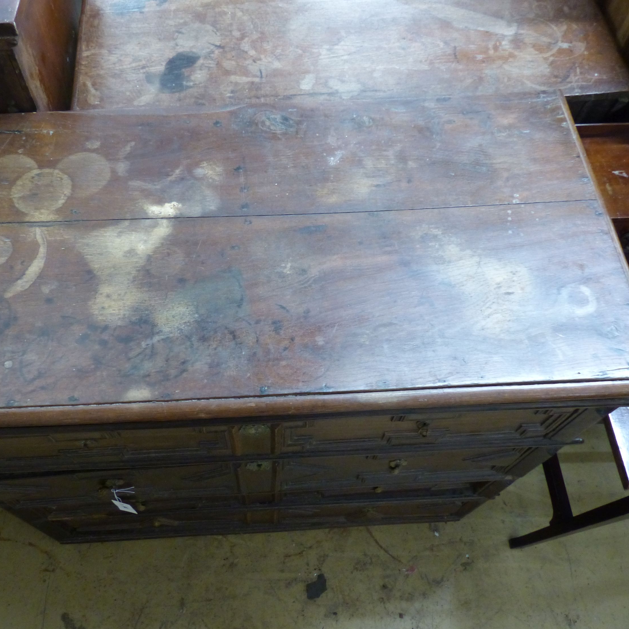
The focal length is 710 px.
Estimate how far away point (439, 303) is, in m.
0.87
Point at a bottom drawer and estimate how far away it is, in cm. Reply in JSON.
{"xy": [246, 517], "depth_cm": 131.6}
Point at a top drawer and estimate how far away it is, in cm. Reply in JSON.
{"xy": [240, 439], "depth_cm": 94.0}
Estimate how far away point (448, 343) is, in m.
0.85
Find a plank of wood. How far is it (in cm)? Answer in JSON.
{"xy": [248, 159], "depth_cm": 96.7}
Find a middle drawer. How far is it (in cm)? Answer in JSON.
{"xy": [252, 481], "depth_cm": 111.4}
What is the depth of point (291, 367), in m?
0.83
